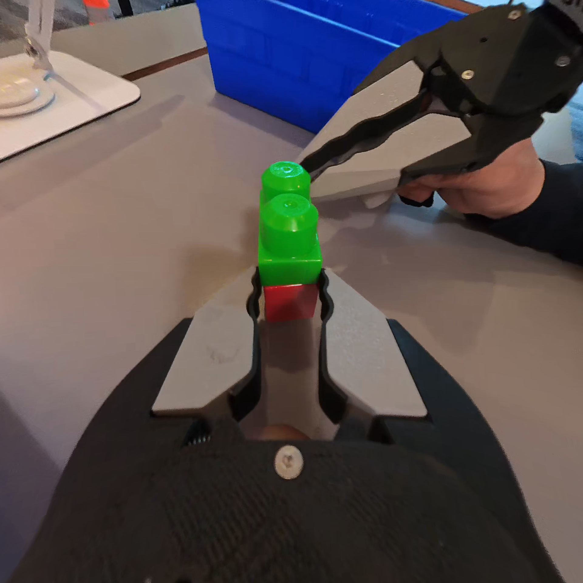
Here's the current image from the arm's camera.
the green two-stud block near 288,249 range from camera	0.114 meters
closer to camera (the red block near 290,301 vs the blue bin near 284,63)	The red block
real distance the green two-stud block near 288,249 to the blue bin near 284,63	0.277 meters
d(the red block near 290,301, pixel 138,181)	0.203 meters
